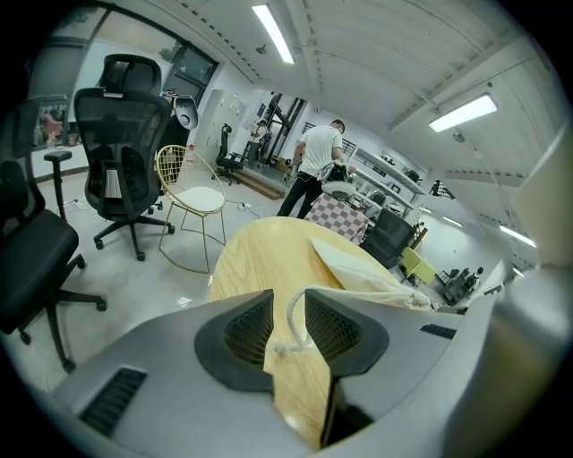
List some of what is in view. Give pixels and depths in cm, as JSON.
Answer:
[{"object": "person", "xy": [313, 170], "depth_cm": 166.2}, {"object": "checkered table", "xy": [345, 220], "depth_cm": 150.2}]

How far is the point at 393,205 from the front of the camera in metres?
2.602

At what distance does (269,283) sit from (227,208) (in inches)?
73.28

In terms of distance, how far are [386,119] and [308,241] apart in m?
3.907

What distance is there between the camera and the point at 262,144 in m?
3.836

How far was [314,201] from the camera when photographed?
1552 millimetres

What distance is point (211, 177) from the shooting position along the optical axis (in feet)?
8.404

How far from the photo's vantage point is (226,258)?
20.1cm

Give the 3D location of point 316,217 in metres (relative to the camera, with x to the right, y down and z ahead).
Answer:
(0.350, -0.100, 1.596)

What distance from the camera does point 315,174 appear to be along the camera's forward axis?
166.3 centimetres

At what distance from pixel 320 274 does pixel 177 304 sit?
0.904 meters

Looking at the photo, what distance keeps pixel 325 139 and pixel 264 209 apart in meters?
1.481

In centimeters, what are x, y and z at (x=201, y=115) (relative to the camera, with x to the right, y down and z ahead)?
(-194.9, -253.0, 226.9)

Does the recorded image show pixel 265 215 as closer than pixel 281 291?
No

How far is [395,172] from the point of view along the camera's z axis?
93.36 inches

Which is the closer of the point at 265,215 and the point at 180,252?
the point at 180,252

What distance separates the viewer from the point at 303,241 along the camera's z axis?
1.186 ft
